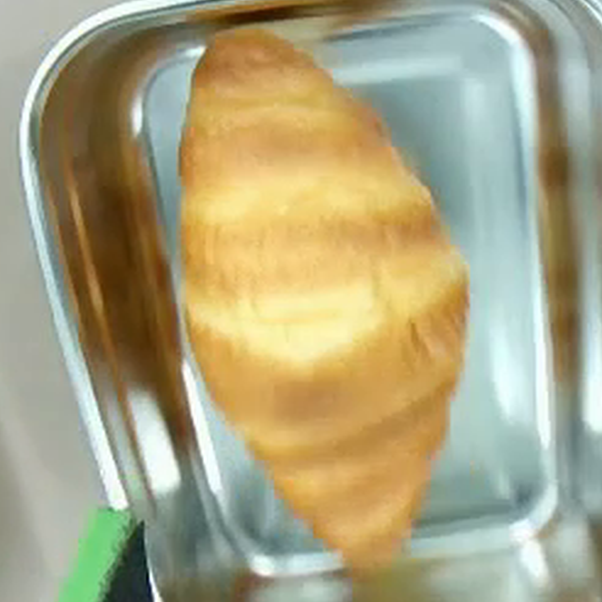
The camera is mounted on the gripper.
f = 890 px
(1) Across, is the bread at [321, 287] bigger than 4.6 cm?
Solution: Yes
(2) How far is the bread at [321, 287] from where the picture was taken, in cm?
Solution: Roughly 19.1 cm from the viewpoint.
